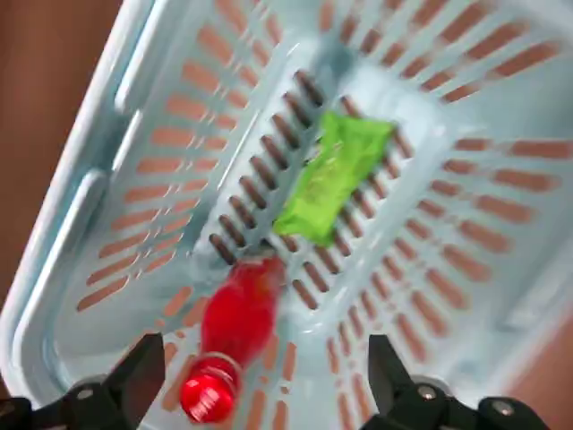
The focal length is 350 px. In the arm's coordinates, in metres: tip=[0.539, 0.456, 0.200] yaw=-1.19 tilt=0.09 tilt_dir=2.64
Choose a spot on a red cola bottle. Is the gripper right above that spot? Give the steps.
Red cola bottle: at (234, 315)
Going straight down, the gripper lands at: (292, 239)
Gap right in the picture ~ -0.029 m
Gap up in the picture ~ -0.015 m
Picture right, in the arm's axes = (cos(yaw), sin(yaw)) = (cos(-1.19), sin(-1.19)) = (0.372, -0.928)
Picture up, in the arm's axes = (-sin(yaw), cos(yaw)) = (0.928, 0.372)
Move = gap right * picture right + gap up * picture up = -0.029 * (0.372, -0.928) + (-0.015) * (0.928, 0.372) = (-0.025, 0.021) m
Goal = tip + move = (0.539, 0.456) + (-0.025, 0.021) = (0.514, 0.477) m
Distance to move = sqrt((-0.025)**2 + 0.021**2) = 0.033 m
Lined up (within 0.02 m)? 0.033 >= 0.02, so no
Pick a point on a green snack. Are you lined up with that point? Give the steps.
Green snack: at (333, 175)
Going straight down, the gripper lands at: (292, 239)
Gap right in the picture ~ 0.037 m
Gap up in the picture ~ 0.065 m
Picture right, in the arm's axes = (cos(yaw), sin(yaw)) = (cos(-1.19), sin(-1.19)) = (0.372, -0.928)
Picture up, in the arm's axes = (-sin(yaw), cos(yaw)) = (0.928, 0.372)
Move = gap right * picture right + gap up * picture up = 0.037 * (0.372, -0.928) + 0.065 * (0.928, 0.372) = (0.074, -0.010) m
Goal = tip + move = (0.539, 0.456) + (0.074, -0.010) = (0.613, 0.446) m
Distance to move = sqrt(0.074**2 + (-0.010)**2) = 0.075 m
Lined up (within 0.02 m)? 0.075 >= 0.02, so no
